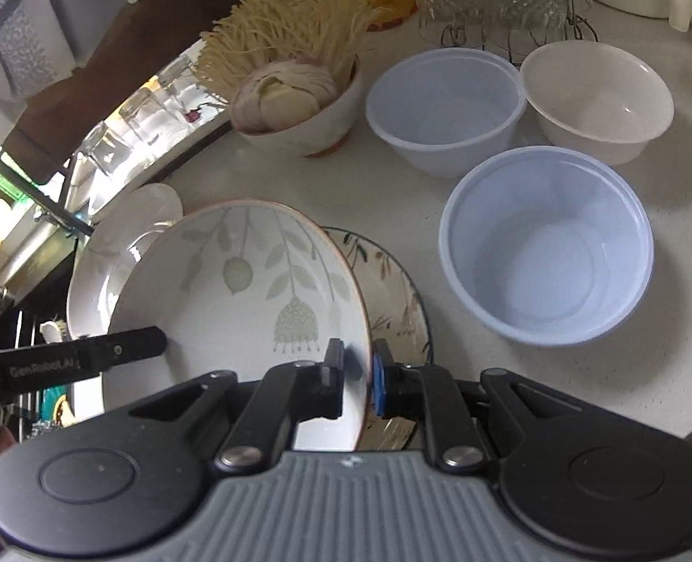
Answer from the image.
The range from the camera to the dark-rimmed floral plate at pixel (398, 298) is 21.7 cm.
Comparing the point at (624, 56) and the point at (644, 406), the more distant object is the point at (624, 56).
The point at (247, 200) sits 18.6 cm from the camera.
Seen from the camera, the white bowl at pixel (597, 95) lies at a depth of 23.7 cm.
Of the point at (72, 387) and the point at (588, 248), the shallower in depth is the point at (588, 248).
